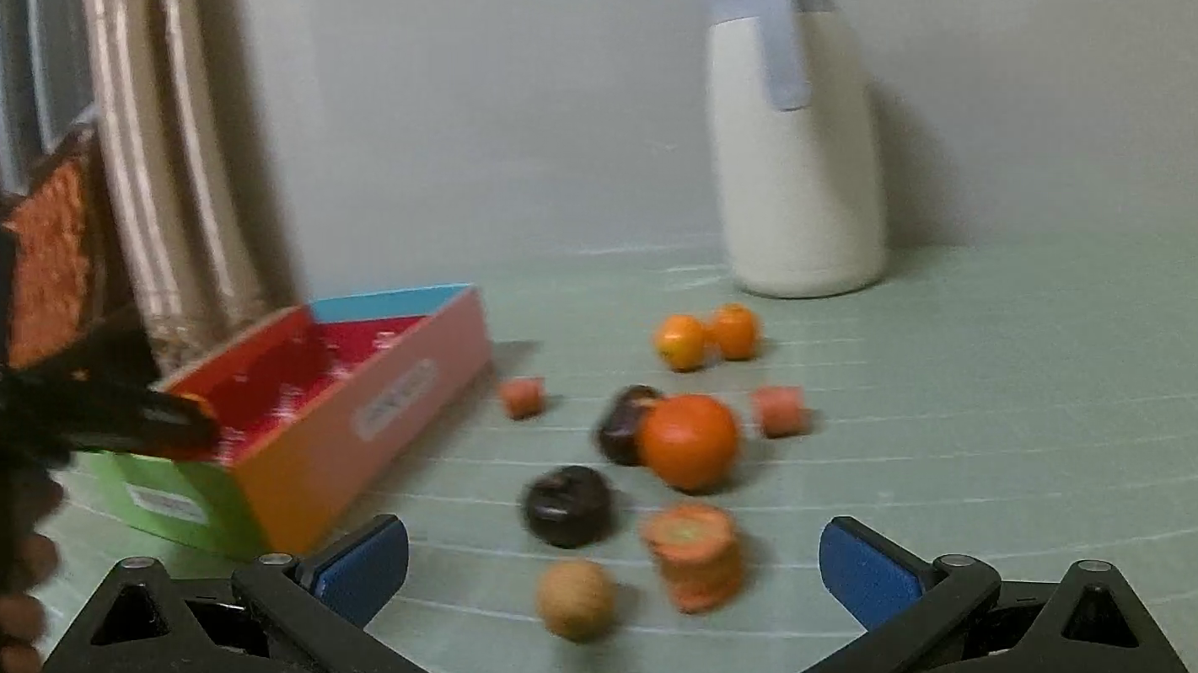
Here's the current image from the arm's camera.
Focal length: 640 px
Operator: Cutting the photo along a vertical line between the walnut and the white jug, which half, left or right, would the walnut end up in?
Robot: left
Operator: Suppose the planner mirrors the frame horizontally. Which side, right or left, holds the white jug?
Robot: left
Operator: Someone mistakenly called the smaller of these two the bigger one. Which did they call bigger, the walnut or the white jug?
Robot: the walnut
Operator: Suppose the walnut and the white jug were aligned directly in front of the lens, one behind the other. Which would be hidden, the white jug or the walnut?
Robot: the white jug
Operator: Which would take more wrapping paper to cover completely, the white jug or the walnut?
Robot: the white jug
